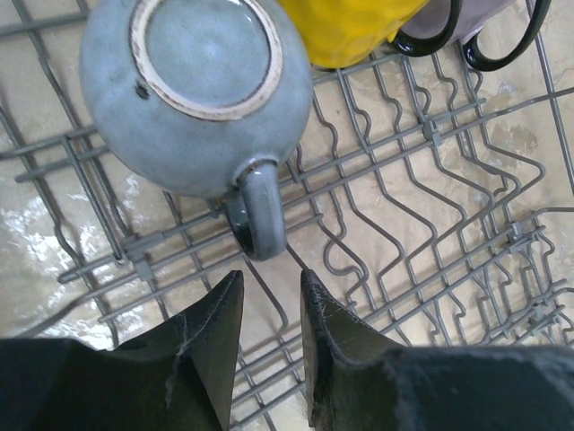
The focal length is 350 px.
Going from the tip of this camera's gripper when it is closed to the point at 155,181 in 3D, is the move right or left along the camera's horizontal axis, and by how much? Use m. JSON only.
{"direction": "left", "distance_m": 0.047}

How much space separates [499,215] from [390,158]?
0.425ft

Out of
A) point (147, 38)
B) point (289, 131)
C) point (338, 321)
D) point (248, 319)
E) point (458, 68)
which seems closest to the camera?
point (338, 321)

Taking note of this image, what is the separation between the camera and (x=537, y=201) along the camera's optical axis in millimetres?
331

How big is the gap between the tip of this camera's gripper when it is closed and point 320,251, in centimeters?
10.5

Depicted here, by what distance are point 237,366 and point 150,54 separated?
0.623 feet

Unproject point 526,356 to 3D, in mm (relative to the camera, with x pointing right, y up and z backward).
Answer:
(22, -13, -33)

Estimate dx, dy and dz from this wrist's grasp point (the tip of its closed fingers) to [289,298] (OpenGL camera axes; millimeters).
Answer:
(7, -30, -93)

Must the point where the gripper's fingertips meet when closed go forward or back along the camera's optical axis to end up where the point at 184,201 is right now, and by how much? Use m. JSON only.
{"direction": "forward", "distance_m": 0.065}

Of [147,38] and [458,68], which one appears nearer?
[147,38]

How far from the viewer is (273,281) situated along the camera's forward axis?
23.7cm

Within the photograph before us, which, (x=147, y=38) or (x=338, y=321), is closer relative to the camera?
(x=338, y=321)

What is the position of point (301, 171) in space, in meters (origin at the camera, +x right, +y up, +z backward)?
(0.007, 0.032, -0.239)

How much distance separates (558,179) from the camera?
0.340m

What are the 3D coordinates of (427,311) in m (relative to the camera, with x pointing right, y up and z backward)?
(0.110, -0.075, -0.281)

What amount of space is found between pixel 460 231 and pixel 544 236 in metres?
0.104

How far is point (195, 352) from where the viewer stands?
6.8 centimetres

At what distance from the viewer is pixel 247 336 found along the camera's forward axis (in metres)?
0.231

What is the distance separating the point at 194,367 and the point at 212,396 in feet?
0.069

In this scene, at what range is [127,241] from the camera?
0.665ft

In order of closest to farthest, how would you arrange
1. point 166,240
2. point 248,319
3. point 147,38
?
point 147,38 < point 166,240 < point 248,319

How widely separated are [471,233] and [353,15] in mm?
209

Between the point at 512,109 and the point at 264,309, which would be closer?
the point at 264,309

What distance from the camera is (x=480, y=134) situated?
0.984 ft

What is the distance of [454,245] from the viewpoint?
0.963 feet

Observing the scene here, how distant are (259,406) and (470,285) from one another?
0.202 meters

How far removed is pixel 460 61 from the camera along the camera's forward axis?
11.33 inches
